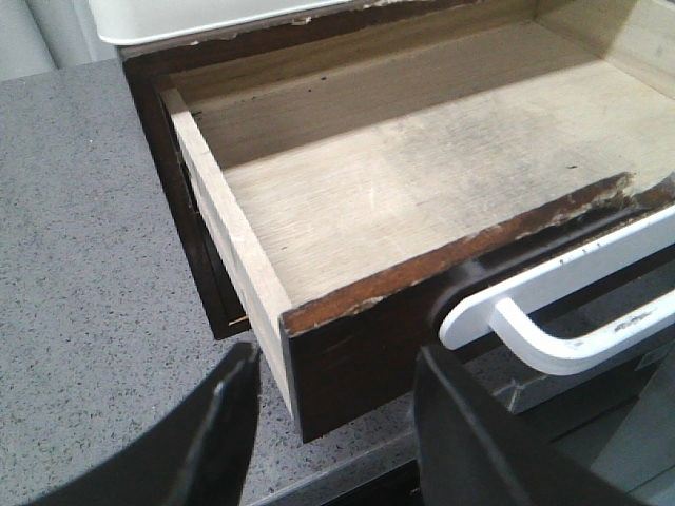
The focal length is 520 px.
**Question:** Using depth, how far is point (603, 277) from the open drawer located at (421, 180) in millimetres?
**Answer:** 121 millimeters

**Question:** What's the distance to point (375, 121) from the camera position in millimetres?
**Answer:** 350 millimeters

**Question:** depth check: the open drawer located at (421, 180) vs point (502, 271), which is farther
**Answer:** the open drawer located at (421, 180)

